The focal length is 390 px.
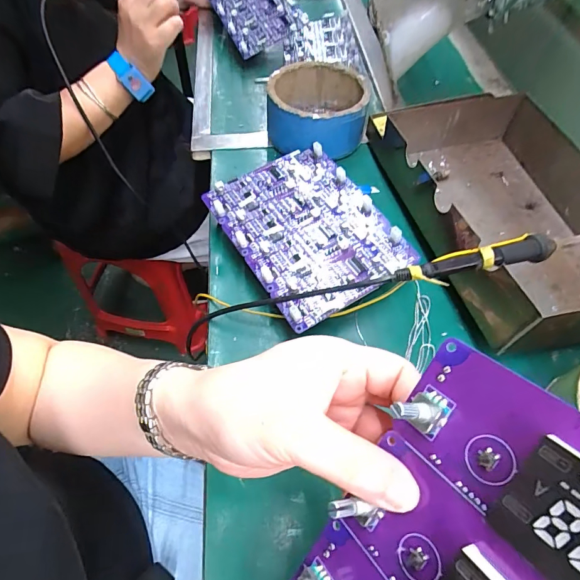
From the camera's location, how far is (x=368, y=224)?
1.263ft

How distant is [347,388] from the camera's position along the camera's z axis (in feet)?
0.611

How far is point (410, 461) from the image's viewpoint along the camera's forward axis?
0.522 feet

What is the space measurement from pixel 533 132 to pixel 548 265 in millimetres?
171

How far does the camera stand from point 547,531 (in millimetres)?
117

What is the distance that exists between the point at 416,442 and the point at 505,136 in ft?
1.502

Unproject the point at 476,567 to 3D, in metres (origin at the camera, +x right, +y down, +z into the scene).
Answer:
(0.060, 0.090, 0.127)

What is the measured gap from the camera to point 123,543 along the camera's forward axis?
0.353 m

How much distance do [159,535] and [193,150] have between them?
1.448 ft

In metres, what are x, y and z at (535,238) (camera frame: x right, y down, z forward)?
(0.202, -0.042, 0.328)

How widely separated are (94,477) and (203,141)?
41.6cm

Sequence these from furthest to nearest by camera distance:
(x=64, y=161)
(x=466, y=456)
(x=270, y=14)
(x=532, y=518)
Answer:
(x=270, y=14) > (x=64, y=161) > (x=466, y=456) > (x=532, y=518)

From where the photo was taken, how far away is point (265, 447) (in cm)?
15.8

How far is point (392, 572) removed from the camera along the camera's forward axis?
0.152 m

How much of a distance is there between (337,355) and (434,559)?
86 mm

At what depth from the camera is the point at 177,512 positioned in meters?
0.402

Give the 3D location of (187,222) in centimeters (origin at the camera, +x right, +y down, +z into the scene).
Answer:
(-18.5, -12.1, 69.3)

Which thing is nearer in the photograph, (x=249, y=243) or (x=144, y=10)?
(x=249, y=243)

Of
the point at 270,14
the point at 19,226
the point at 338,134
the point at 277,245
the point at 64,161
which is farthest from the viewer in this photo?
the point at 19,226

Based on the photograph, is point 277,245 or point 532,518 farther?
point 277,245

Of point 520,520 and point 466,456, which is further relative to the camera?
point 466,456

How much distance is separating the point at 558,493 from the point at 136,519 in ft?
1.289

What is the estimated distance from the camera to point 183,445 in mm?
205
